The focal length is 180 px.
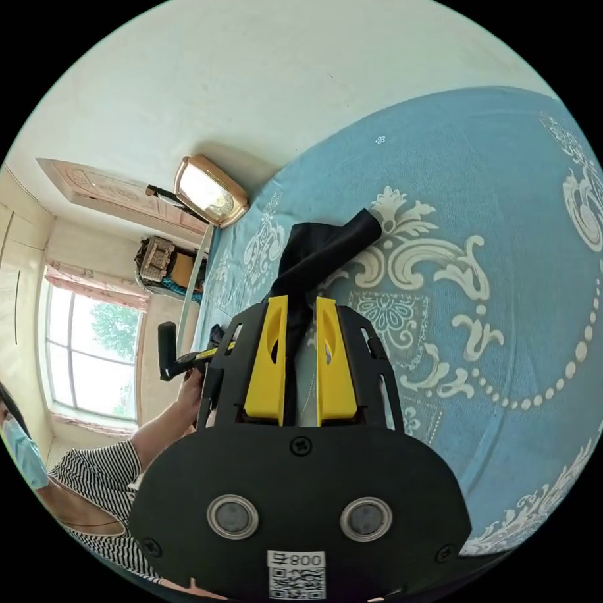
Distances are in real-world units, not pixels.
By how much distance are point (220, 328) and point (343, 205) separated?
0.488 metres

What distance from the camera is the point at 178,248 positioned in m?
1.836

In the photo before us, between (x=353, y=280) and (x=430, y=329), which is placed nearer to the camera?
(x=430, y=329)

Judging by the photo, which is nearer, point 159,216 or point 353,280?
point 353,280

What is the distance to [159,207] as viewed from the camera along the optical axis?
1074 millimetres

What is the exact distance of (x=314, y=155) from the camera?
379mm

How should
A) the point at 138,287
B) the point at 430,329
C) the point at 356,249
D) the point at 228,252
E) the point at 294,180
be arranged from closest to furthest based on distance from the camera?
the point at 430,329 → the point at 356,249 → the point at 294,180 → the point at 228,252 → the point at 138,287

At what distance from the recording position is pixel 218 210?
75.1 cm

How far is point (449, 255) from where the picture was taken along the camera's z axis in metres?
0.148

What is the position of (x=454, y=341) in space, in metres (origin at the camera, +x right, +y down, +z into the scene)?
(0.141, 0.036, 0.133)

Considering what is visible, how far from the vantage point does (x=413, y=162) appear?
0.608ft

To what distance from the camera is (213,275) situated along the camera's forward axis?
0.799 m

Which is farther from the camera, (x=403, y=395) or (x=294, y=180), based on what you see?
(x=294, y=180)

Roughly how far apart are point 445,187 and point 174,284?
2.402 meters

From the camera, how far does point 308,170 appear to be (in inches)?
15.06

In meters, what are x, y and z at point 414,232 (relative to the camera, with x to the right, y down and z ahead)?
(0.130, -0.080, 0.181)

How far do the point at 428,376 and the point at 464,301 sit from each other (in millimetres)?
79

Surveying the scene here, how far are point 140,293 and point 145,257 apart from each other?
0.837 meters

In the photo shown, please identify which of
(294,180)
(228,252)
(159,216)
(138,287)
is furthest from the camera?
(138,287)

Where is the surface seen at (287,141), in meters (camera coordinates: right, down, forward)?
(-0.040, -0.448, 0.401)

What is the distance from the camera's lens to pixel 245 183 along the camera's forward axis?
2.020 feet

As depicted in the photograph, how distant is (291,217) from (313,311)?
0.229m

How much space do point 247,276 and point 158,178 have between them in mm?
757
